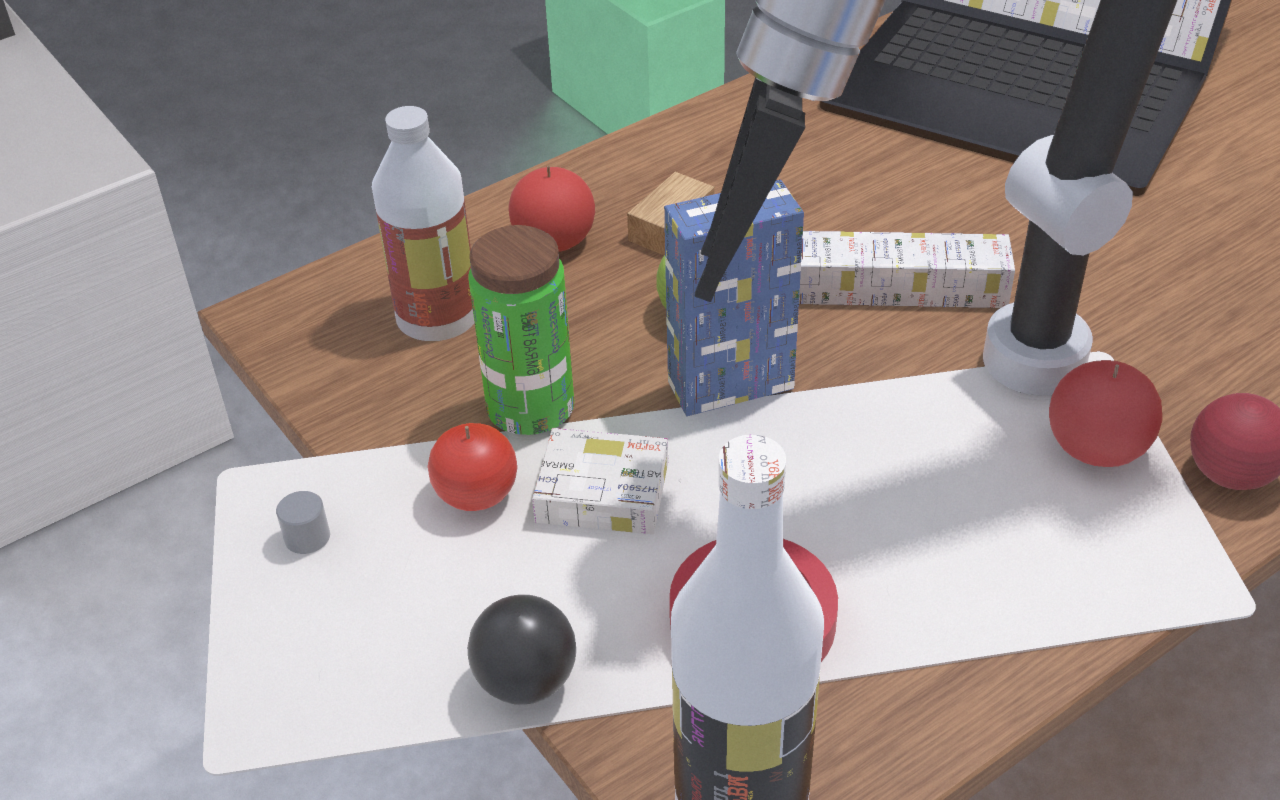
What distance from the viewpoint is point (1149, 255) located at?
1.253 metres

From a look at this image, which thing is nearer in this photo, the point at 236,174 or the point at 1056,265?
the point at 1056,265

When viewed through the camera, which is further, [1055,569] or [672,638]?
[1055,569]

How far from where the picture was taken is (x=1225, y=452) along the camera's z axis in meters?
1.026

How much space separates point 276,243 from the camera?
2410 mm

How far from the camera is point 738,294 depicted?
1064mm

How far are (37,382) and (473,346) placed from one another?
35.05 inches

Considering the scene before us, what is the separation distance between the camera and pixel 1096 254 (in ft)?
4.122

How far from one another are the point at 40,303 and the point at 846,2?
128.0 cm

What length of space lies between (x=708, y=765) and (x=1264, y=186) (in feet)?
2.676

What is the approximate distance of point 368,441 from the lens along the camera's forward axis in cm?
112.3

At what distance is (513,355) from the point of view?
1058 mm

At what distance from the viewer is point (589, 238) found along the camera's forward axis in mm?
1291

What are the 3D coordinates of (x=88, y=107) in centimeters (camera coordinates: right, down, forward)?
(-68.0, -36.1, 188.7)

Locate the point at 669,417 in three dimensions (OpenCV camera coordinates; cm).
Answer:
(2.2, 1.3, 112.9)

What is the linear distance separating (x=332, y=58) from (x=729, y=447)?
90.47 inches

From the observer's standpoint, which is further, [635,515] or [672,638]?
[635,515]
